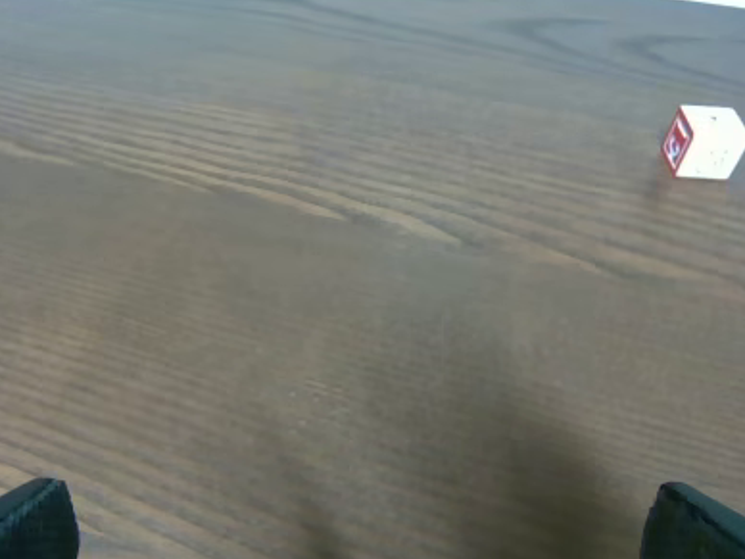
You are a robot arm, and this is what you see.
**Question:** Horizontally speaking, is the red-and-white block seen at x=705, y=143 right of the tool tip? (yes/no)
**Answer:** yes

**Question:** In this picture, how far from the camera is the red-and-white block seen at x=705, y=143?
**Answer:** 337 mm

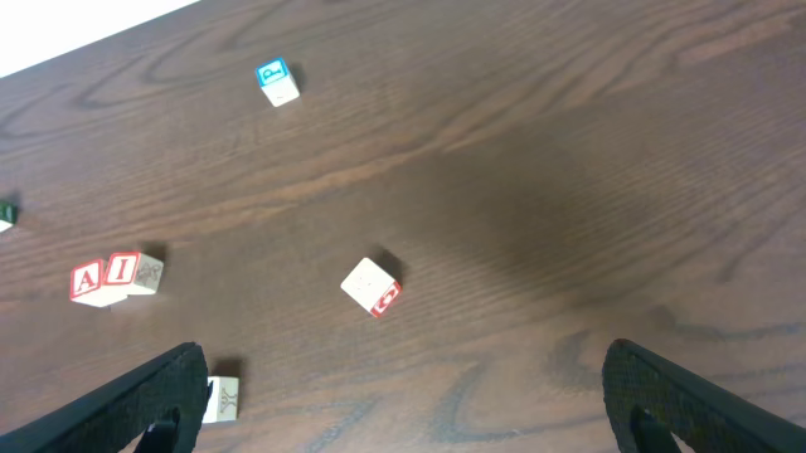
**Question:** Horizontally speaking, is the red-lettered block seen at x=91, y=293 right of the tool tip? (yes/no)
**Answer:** no

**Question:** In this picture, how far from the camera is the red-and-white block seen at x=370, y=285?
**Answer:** 301 mm

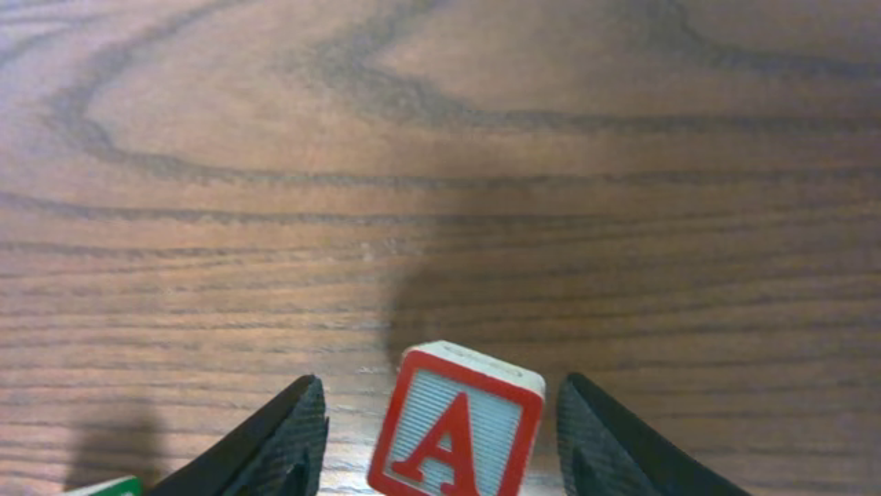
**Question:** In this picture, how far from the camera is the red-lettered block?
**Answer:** 87 mm

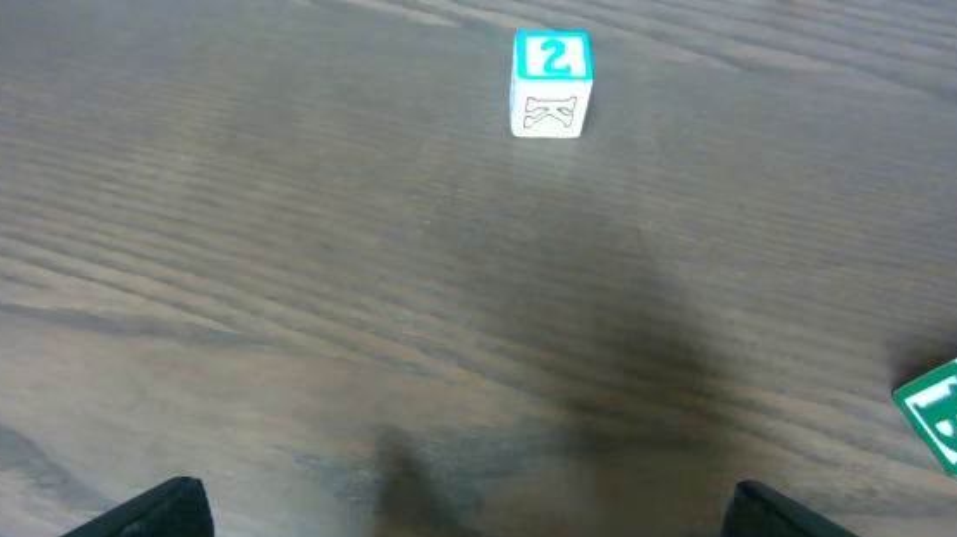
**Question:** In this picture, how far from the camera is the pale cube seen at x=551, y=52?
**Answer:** 219 mm

